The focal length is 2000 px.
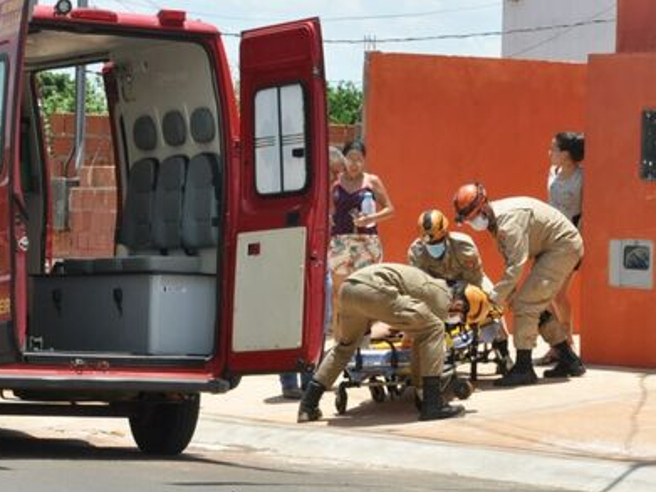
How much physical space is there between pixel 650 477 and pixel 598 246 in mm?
4602

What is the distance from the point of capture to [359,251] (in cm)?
1537

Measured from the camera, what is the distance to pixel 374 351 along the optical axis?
13.8 metres

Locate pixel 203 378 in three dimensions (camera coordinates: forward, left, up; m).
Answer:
(12.00, 0.74, -0.79)

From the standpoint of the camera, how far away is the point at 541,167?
18215 millimetres

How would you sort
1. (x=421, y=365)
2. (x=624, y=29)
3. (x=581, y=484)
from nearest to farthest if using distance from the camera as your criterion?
(x=581, y=484), (x=421, y=365), (x=624, y=29)

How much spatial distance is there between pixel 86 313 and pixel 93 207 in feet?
30.5

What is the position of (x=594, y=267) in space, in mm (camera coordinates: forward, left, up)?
(15428, -2043, -166)

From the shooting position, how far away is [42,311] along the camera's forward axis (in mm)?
13051

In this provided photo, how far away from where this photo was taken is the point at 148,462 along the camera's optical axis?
12.0m

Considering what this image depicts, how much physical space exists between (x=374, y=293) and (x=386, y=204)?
2330 millimetres

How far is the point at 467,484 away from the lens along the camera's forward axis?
36.8 feet

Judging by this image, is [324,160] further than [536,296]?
No

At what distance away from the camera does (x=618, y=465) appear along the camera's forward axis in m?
11.4

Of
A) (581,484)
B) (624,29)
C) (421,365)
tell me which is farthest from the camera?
(624,29)

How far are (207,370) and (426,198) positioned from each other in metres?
6.20

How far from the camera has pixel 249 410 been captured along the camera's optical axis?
48.2ft

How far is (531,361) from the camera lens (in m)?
14.5

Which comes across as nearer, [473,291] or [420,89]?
[473,291]

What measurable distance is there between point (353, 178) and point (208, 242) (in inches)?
118

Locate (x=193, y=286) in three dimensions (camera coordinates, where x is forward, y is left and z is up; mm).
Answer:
(12437, 835, -251)

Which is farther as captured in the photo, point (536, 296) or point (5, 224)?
point (536, 296)

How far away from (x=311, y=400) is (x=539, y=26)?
34.8m
